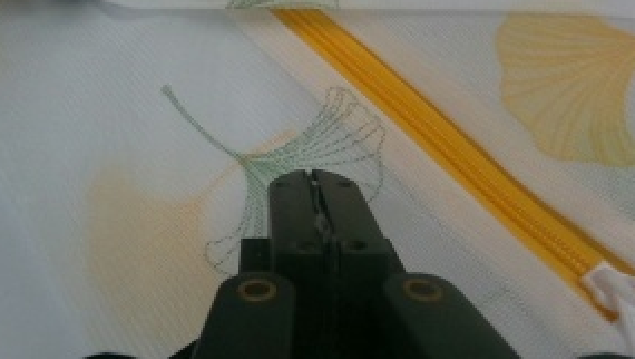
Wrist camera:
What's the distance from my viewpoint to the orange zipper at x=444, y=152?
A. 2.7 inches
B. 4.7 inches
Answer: B.
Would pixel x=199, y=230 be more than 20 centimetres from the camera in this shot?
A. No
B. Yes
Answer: A.
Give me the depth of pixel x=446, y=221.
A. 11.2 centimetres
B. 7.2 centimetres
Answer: A.
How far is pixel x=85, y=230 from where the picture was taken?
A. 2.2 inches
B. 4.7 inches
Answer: B.
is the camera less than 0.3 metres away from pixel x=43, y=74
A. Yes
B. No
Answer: A.
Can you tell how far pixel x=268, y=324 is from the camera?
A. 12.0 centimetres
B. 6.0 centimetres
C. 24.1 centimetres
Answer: B.
